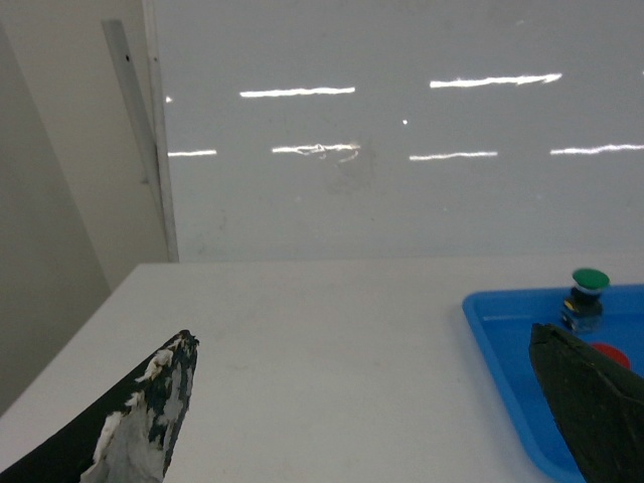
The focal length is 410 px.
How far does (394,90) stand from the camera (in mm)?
652

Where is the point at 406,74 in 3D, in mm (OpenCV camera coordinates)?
(118, -283, 646)

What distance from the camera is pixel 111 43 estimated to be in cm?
62.3

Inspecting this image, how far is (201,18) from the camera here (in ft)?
2.144

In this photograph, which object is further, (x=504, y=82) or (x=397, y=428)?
(x=504, y=82)

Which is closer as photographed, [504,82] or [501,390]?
[501,390]

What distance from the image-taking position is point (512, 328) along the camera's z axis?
1.682 ft

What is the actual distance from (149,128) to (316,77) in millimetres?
295

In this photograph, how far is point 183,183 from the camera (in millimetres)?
712

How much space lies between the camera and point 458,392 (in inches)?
17.15

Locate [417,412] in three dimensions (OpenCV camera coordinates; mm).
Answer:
(88, 167, 420)

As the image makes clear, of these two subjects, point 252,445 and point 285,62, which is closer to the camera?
point 252,445

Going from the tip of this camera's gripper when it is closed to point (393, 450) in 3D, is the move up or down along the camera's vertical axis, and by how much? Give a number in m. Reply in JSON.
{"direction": "down", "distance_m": 0.168}

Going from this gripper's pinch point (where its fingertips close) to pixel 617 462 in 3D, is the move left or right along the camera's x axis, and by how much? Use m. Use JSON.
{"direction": "right", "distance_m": 0.045}

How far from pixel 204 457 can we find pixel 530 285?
487 millimetres

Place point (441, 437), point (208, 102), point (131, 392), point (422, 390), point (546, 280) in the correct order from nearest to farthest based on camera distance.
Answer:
1. point (131, 392)
2. point (441, 437)
3. point (422, 390)
4. point (546, 280)
5. point (208, 102)

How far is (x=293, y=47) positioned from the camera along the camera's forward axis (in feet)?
2.136

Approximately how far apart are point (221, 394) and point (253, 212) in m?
0.344

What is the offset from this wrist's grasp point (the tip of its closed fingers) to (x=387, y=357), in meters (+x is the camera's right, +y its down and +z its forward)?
(0.059, 0.107, 0.392)

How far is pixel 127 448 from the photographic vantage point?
7.0cm

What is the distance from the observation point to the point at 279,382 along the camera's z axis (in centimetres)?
47.0

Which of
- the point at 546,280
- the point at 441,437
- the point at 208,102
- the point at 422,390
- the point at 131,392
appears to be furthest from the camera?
the point at 208,102

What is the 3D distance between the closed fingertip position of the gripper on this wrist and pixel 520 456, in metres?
0.352

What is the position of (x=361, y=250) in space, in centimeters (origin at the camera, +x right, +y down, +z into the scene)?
(5.2, -0.2, 71.3)

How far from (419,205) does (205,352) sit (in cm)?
41.0

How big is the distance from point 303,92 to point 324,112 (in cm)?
4.7

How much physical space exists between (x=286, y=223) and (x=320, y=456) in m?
0.414
